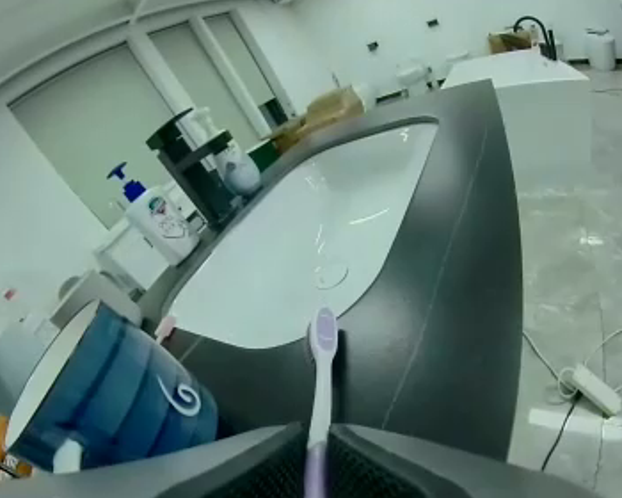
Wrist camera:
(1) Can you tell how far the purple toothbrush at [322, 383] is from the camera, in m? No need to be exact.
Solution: 0.12 m
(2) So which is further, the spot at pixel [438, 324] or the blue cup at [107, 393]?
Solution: The spot at pixel [438, 324]
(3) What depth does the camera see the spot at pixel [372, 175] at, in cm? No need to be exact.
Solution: 50 cm
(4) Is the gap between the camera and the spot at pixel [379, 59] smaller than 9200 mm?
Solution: Yes
